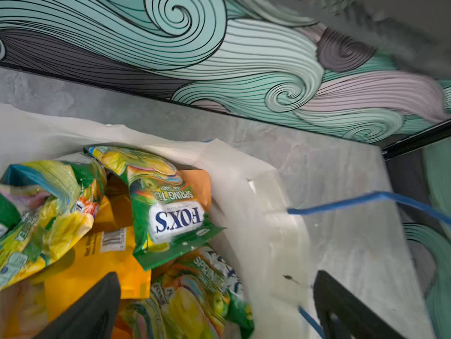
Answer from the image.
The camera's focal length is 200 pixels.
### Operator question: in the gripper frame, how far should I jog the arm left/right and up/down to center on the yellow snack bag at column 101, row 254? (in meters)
Left: 0.11 m, then down: 0.07 m.

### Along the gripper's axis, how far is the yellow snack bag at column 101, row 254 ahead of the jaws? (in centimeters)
Around 8 cm.

